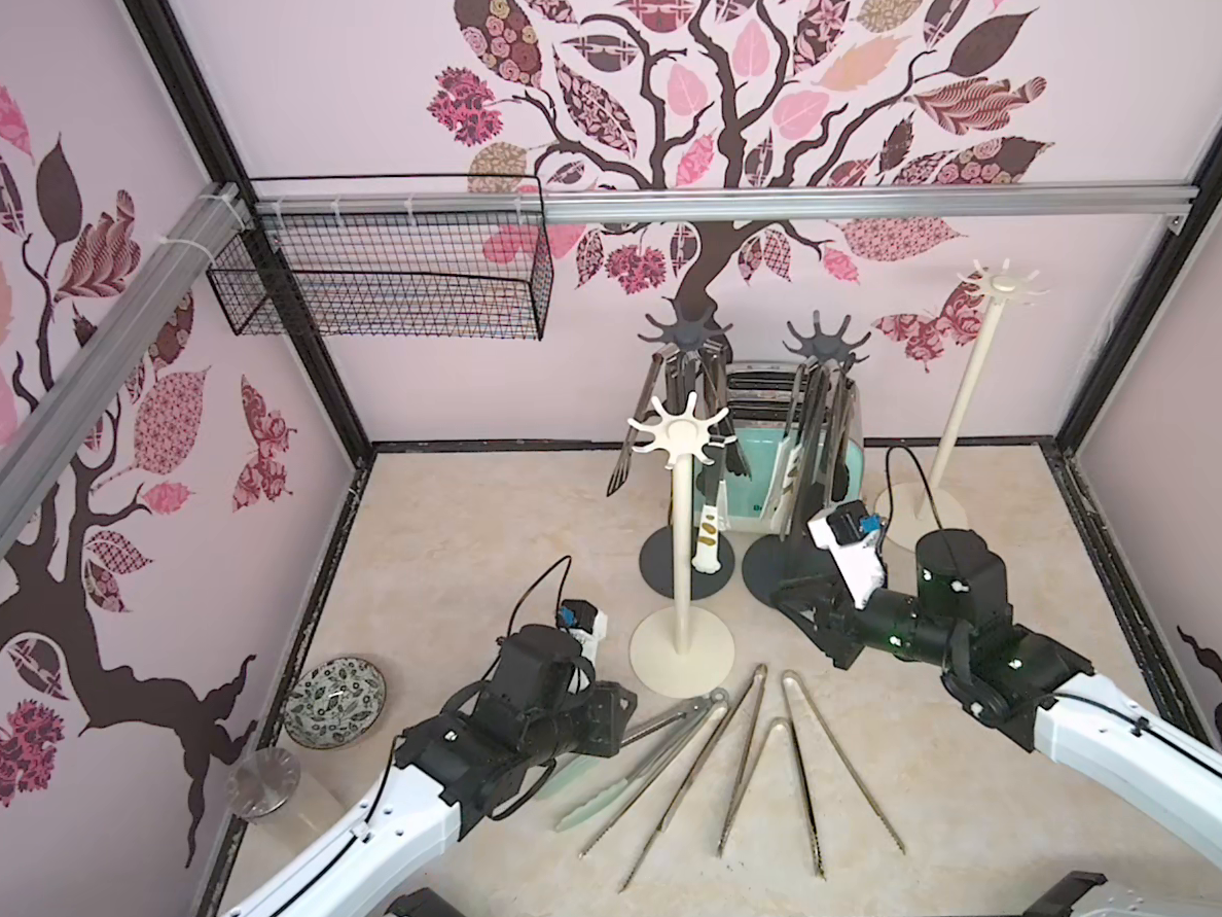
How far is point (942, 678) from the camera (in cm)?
61.1
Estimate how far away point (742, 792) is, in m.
0.868
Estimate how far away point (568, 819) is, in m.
0.829
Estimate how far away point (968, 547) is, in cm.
61.1
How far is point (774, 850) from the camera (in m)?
0.835
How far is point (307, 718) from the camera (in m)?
0.908
